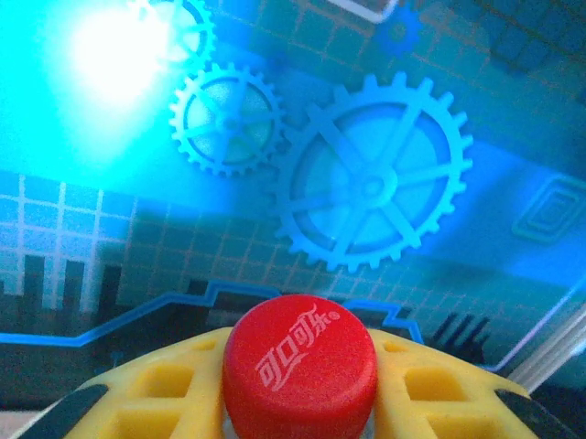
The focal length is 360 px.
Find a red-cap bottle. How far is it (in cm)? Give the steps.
Location: (299, 370)
Opposite edges: (223, 366), (375, 366)
Apparent size = 375 - 223 = 152 px
Physical size ~ 3.2 cm
Depth = focal length * physical size / apparent size = 360 * 3.2 / 152 = 7.6 cm
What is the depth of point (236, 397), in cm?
6.8
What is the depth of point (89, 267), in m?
0.44
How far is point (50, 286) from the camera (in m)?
0.45
